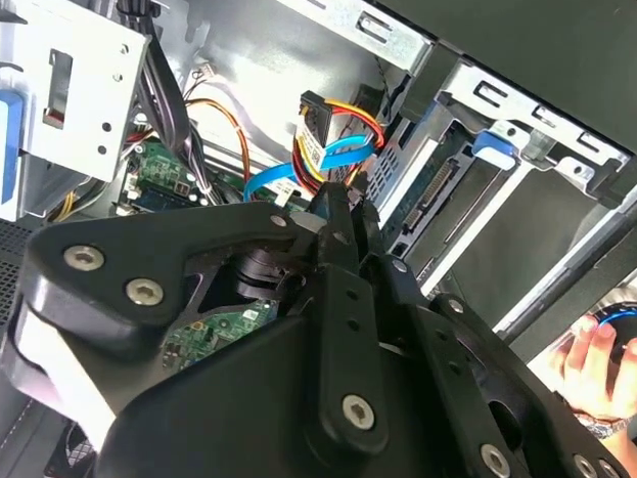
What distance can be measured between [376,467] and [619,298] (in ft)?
1.486

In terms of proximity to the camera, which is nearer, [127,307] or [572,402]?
[127,307]

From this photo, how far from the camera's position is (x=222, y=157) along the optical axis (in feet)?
1.055

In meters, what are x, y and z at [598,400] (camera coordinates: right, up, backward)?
(0.279, -0.161, -0.403)

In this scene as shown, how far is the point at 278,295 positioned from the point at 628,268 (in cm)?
16.0

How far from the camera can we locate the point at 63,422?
0.335 m

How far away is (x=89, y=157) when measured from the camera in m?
0.158

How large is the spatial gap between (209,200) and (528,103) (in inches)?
7.38

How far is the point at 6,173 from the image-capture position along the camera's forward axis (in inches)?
6.04

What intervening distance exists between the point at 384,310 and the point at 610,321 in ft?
1.302

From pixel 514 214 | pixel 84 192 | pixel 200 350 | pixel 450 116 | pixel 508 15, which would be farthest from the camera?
pixel 200 350

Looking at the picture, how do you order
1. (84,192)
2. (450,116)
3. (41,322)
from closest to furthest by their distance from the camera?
(41,322)
(450,116)
(84,192)

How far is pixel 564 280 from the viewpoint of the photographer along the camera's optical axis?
185 mm

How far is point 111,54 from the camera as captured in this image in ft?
0.453

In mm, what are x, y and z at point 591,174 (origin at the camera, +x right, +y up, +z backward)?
(114, 27, -168)

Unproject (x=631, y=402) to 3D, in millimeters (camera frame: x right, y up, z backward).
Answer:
(306, -160, -396)

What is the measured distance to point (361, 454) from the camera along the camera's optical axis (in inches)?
2.27

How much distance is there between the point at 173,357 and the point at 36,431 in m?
0.128

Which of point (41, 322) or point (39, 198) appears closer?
point (41, 322)

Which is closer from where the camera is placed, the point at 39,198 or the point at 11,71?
the point at 11,71

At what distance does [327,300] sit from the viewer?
8.5cm

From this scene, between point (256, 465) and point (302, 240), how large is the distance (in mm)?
67

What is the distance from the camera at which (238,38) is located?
0.918ft
